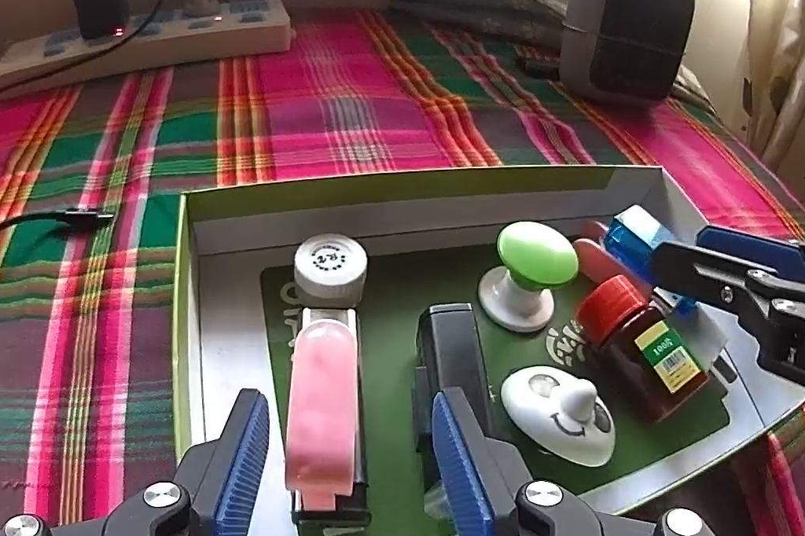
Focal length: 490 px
How wide does the hand have to open to take the white round cap at (328, 262)? Answer: 2.6 cm
What's the depth to the white round cap at (328, 262)? Answer: 17.8 cm
Of the box at (428, 229) and the beige power strip, which one is farther from the camera? Answer: the beige power strip
How far does the brown bottle lie from the point of view of this shot? Answer: 15.5 cm
Determine the distance from the box at (428, 229) to the white round cap at (328, 262). Answer: 5.7 cm
